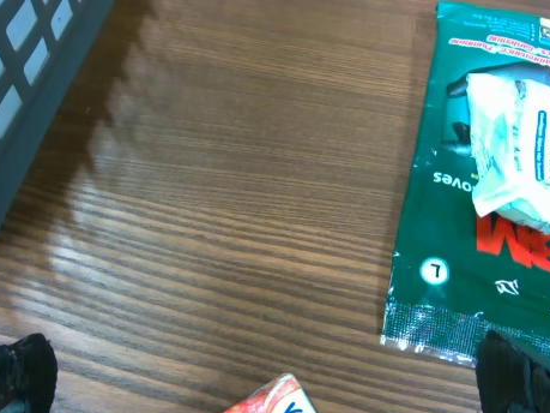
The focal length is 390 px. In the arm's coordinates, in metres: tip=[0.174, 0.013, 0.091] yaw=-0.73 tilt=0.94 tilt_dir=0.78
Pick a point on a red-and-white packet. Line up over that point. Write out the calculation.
Red-and-white packet: pixel (276, 409)
Where the gripper would land: (253, 388)
Error right in the image ≈ 0.010 m
Error up in the image ≈ -0.010 m
Image right, in the arm's axes = (cos(yaw), sin(yaw)) = (cos(-0.73), sin(-0.73)) = (0.745, -0.667)
Image up, in the arm's axes = (-sin(yaw), cos(yaw)) = (0.667, 0.745)
Move = error right × image right + error up × image up = 0.010 × (0.745, -0.667) + (-0.010) × (0.667, 0.745) = (0.001, -0.014) m
New position = tip + move = (0.174, 0.013) + (0.001, -0.014) = (0.175, -0.001) m
Length of the move = √(0.001² + (-0.014)²) = 0.014 m
Lined up before the move (within 0.02 m)? 0.014 < 0.02, so yes
